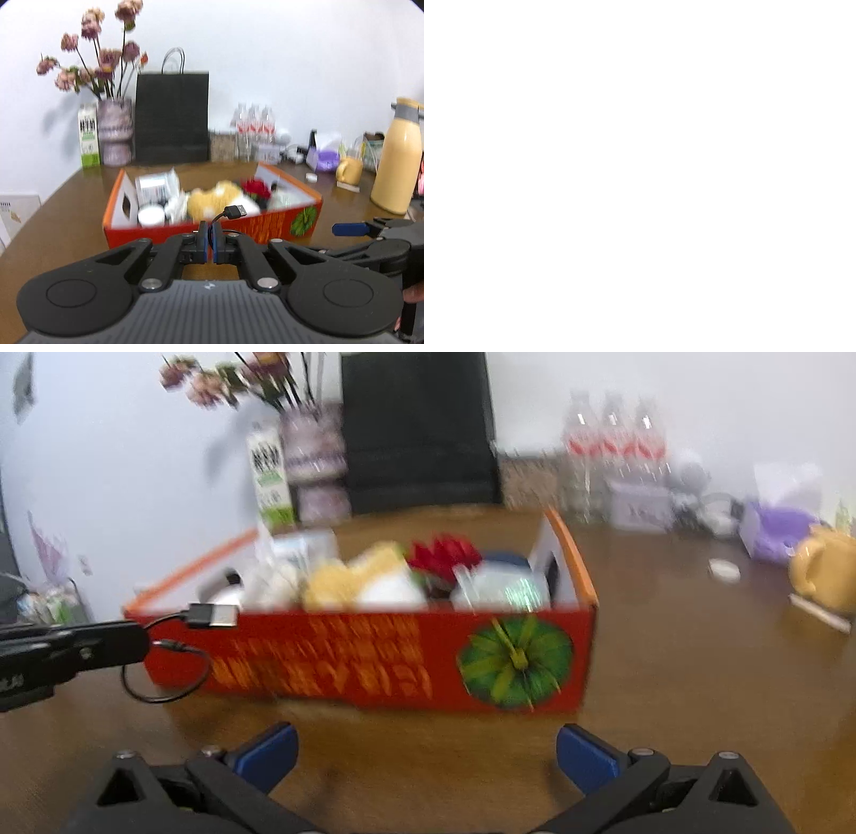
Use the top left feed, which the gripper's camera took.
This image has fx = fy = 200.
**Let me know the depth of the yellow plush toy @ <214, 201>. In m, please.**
0.328 metres

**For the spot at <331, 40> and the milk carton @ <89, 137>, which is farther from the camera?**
the spot at <331, 40>

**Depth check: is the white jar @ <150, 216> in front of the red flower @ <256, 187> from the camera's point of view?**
yes

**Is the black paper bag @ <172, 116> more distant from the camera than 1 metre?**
no

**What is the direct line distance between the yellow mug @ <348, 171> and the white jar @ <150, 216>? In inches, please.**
24.4 inches

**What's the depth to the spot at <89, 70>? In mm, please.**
529 millimetres

